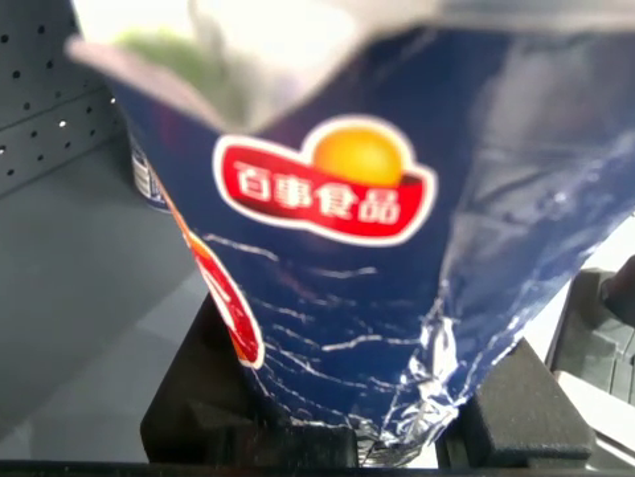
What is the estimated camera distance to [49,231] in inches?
12.50

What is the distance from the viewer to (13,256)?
0.977 feet

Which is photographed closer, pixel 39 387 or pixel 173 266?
pixel 39 387

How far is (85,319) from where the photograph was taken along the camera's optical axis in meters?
0.285

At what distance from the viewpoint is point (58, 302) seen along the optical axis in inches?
11.31

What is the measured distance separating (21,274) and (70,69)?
0.153 meters

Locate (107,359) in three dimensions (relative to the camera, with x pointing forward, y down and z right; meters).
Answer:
(0.272, 0.078, -0.135)

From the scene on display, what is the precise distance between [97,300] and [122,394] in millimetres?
72

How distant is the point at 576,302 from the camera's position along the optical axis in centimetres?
50.3

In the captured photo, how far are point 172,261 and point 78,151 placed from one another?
0.136 meters

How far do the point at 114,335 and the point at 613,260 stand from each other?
571 mm

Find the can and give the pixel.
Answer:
[413,239]

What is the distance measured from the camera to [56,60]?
29.8 cm

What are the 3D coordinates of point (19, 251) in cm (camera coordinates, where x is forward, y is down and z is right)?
(30.1, 0.9, -21.3)

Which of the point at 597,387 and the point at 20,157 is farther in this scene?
the point at 597,387

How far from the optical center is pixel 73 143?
0.356 meters

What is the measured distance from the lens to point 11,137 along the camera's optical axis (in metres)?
0.303

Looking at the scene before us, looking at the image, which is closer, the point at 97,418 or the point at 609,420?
the point at 97,418
